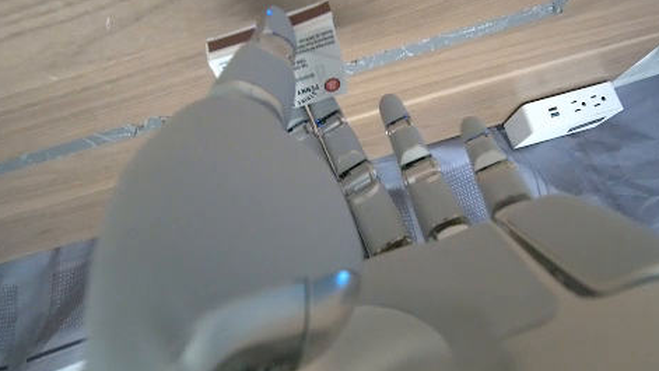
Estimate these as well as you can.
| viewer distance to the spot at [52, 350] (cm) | 50.7 |
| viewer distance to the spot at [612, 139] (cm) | 46.0 |
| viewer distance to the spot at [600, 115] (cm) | 42.1 |
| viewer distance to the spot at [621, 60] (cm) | 37.3 |
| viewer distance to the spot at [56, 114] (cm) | 24.8 |
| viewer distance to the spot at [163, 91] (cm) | 24.7 |
